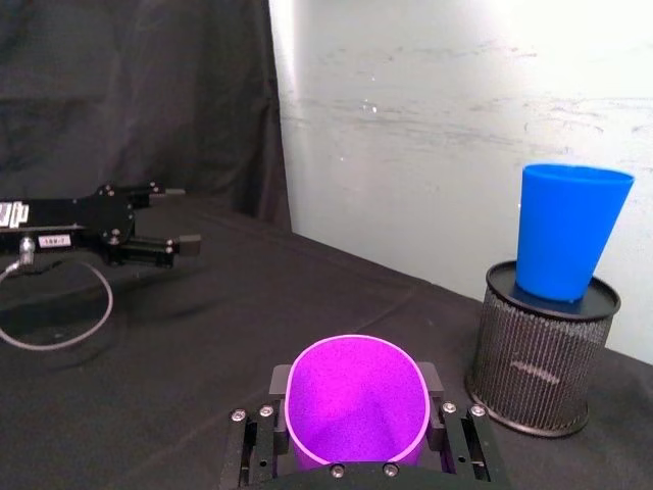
<question>Need the blue cup located at (x=572, y=203)'s length. Answer in centimeters. Leave out the unit.</question>
<answer>9.3</answer>
<question>Please tell me the depth of the purple cup located at (x=357, y=393) as seen from the camera. Answer in centimeters. Leave out the unit.</question>
<answer>16.7</answer>
